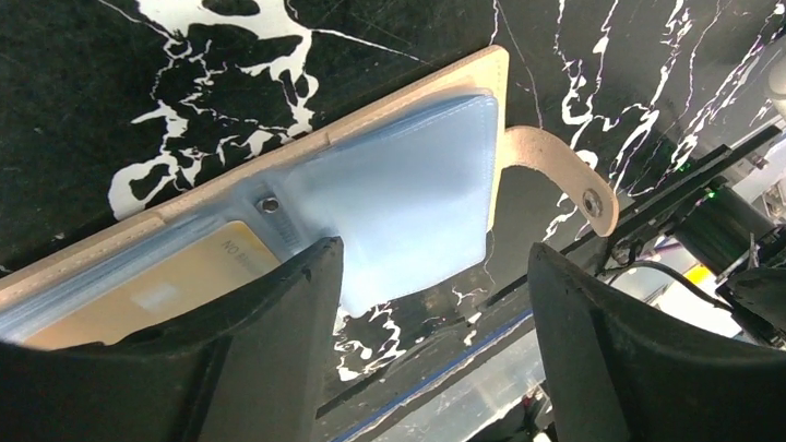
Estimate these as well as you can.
> To get my fingers lined up with the orange-tan card seen at 170,290, which way and how far do I move sideways (cm)? Round it.
left: 7
> For this frame, decide whether the end effector is aligned with the blue card seen at 411,193 to within 3 cm.
Yes
> From where this photo was taken, how far away is the blue card seen at 411,193 (cm)? Round it. Number only.
15
